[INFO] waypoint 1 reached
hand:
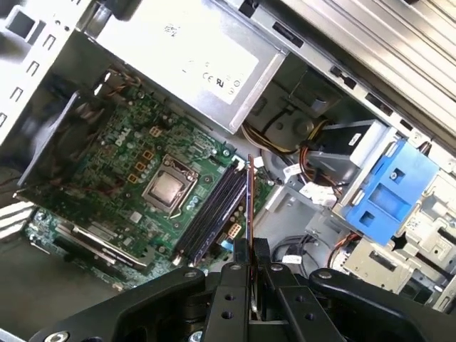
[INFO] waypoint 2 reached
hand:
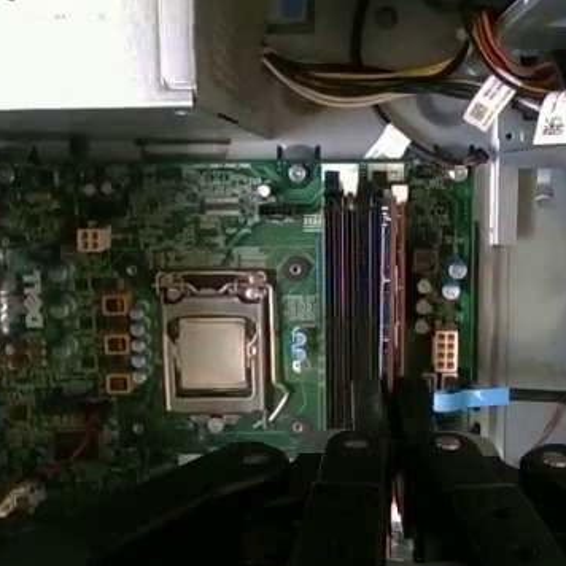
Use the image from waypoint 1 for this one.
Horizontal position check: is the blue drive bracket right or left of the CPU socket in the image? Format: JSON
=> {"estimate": "right"}
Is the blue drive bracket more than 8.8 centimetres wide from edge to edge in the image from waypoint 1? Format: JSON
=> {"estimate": false}
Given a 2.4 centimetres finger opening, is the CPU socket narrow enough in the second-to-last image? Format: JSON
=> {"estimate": false}
